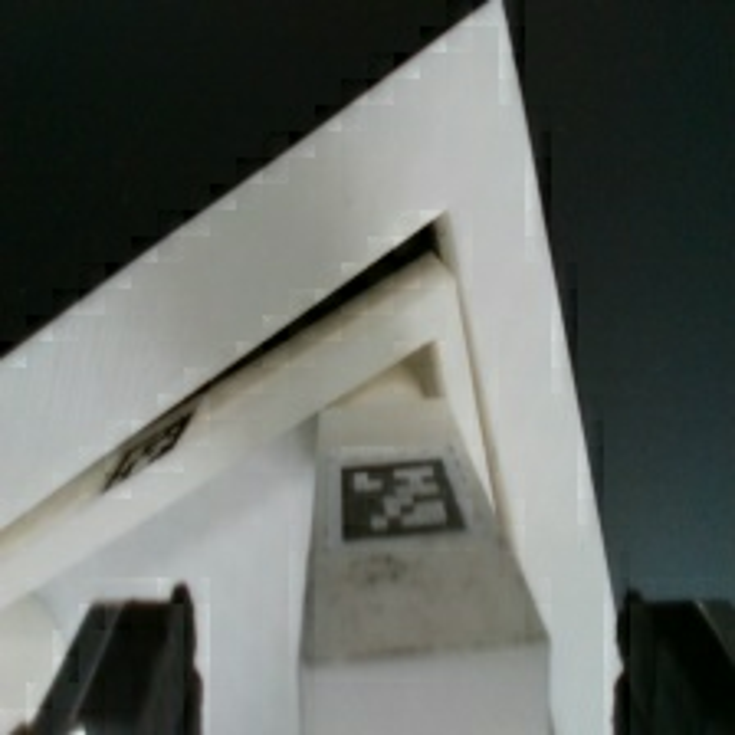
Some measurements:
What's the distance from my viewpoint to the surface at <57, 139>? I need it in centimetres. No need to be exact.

14 cm

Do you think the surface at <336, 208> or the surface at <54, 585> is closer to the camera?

the surface at <336, 208>

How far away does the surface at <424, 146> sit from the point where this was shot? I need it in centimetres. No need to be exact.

11 cm

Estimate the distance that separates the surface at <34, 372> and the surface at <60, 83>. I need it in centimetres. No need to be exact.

5 cm

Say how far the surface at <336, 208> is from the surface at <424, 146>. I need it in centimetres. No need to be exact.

2 cm

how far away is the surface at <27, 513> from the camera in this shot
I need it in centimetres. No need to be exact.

12 cm

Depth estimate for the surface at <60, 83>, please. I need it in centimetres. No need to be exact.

13 cm

